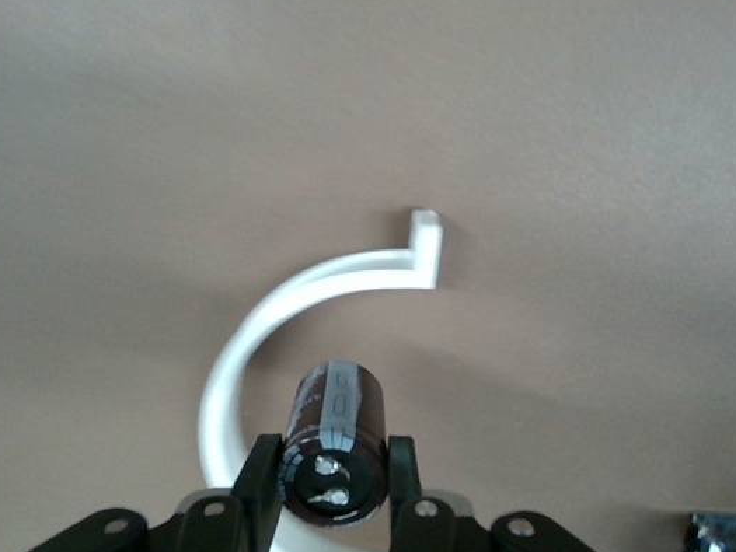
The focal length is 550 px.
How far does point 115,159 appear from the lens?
221 mm

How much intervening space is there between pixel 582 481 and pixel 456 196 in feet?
0.49

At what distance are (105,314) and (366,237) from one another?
121 mm

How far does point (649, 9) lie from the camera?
0.659ft

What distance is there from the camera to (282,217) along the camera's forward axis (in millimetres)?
225

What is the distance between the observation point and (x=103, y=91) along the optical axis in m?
0.21

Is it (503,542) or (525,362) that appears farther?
(525,362)

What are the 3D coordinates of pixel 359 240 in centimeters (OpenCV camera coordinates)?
(-0.4, -1.5, 22.7)

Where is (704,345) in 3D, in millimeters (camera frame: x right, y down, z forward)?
(146, 30, 235)

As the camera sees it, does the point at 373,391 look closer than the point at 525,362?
Yes

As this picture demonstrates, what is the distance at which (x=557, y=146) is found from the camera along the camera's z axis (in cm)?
21.5

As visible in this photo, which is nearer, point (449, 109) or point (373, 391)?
point (373, 391)

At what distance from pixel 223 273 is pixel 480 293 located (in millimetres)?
110

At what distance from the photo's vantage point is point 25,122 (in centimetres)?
21.8

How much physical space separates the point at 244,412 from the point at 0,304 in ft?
0.39

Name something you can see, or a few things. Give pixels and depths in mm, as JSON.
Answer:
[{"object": "worktop", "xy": [588, 108], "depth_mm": 211}, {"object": "white curved bracket", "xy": [260, 321], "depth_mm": 211}, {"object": "capacitor", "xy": [332, 440], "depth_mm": 141}]

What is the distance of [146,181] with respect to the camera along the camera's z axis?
8.78 inches

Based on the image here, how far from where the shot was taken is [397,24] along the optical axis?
8.07 inches
